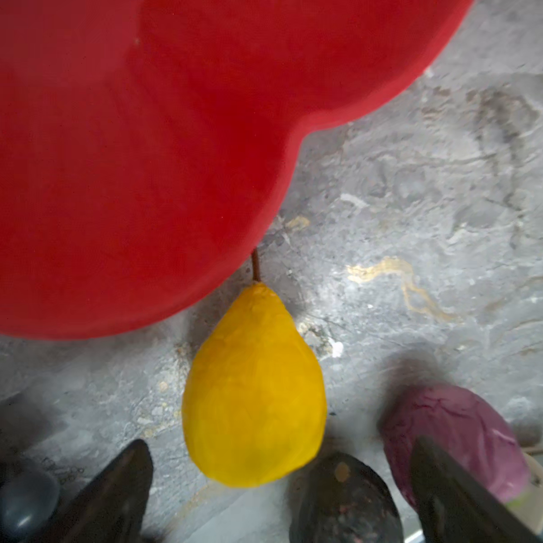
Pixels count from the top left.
Would it be false to say the purple fruit located at column 461, row 432 is to the right of the yellow pear located at column 254, row 390 from the camera's view?
No

A cursor meant for the dark avocado located at column 345, row 502 was placed on the yellow pear located at column 254, row 390 by mistake. Which direction, as seen in this photo, corrects it: right or left?
Right

If a flashlight at the dark avocado located at column 345, row 502 were aimed straight at the purple fruit located at column 461, row 432, which way across the photo would its beam point, right or left?
Right

Sweeping your gaze down the frame from its upper edge, which would you notice first, the yellow pear located at column 254, row 390 or the dark avocado located at column 345, row 502?
The yellow pear

